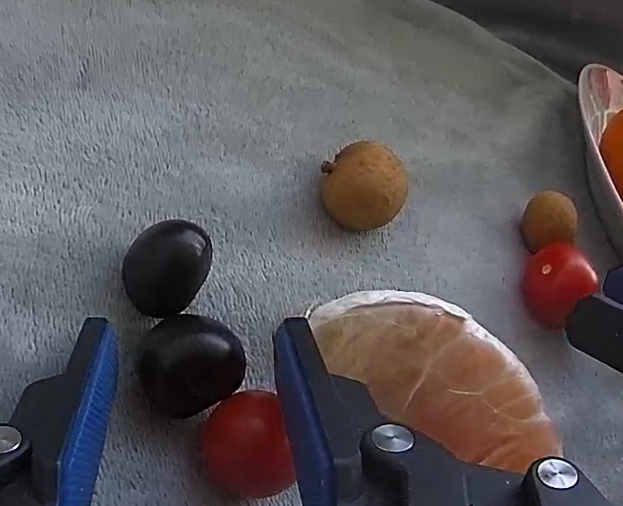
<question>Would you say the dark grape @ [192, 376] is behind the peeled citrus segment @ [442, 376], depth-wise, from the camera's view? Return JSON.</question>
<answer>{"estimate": false}</answer>
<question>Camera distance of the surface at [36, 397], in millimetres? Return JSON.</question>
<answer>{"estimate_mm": 82}</answer>
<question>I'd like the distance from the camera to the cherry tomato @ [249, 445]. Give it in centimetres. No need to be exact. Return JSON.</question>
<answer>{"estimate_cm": 11}</answer>
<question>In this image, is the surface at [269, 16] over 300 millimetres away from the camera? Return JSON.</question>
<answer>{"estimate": false}</answer>
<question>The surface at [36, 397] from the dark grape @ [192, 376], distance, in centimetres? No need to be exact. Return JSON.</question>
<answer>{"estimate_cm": 4}</answer>
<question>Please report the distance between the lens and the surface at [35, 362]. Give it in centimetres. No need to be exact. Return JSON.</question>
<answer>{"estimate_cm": 11}</answer>
